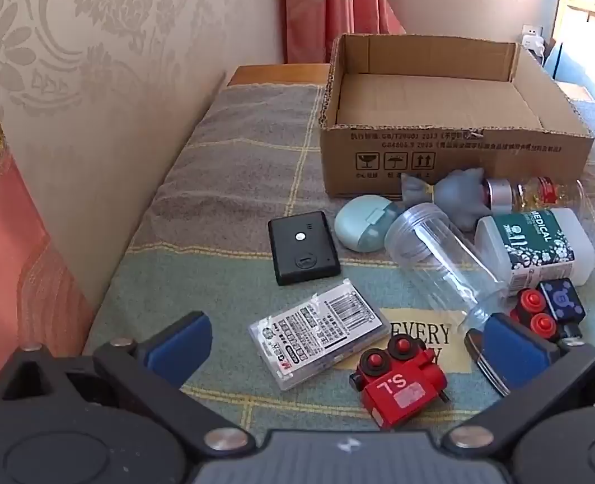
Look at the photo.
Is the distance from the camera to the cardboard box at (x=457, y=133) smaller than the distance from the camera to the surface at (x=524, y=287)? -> Nope
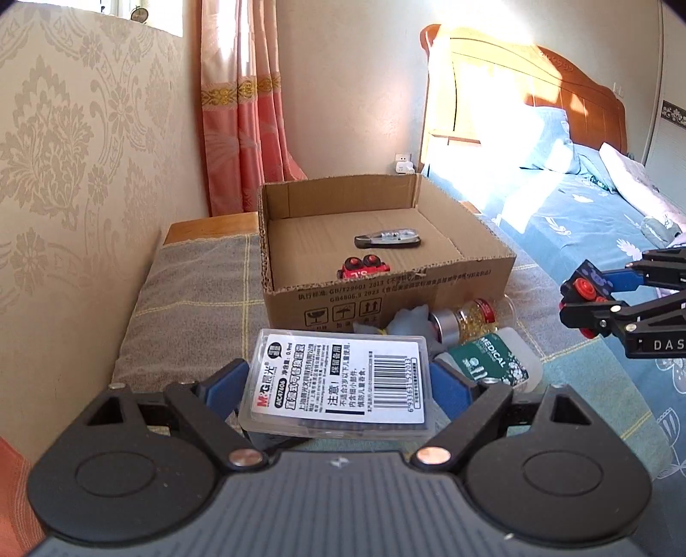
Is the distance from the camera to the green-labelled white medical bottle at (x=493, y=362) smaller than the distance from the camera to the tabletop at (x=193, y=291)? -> Yep
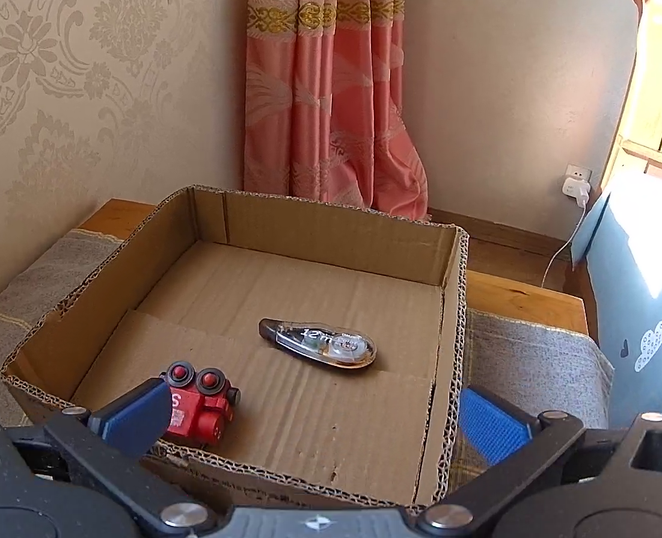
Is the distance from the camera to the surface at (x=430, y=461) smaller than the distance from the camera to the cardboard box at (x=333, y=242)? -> Yep
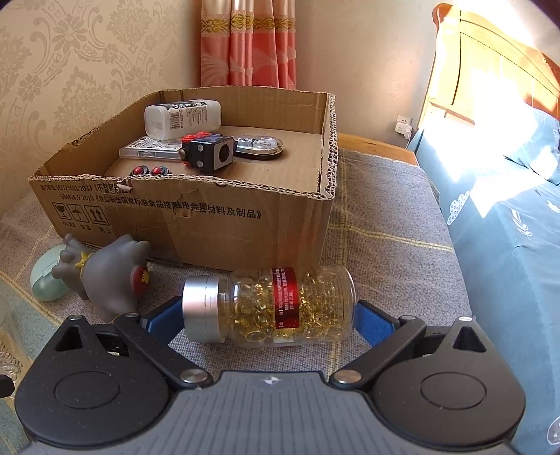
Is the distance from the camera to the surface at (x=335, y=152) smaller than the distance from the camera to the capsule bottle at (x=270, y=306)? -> Nope
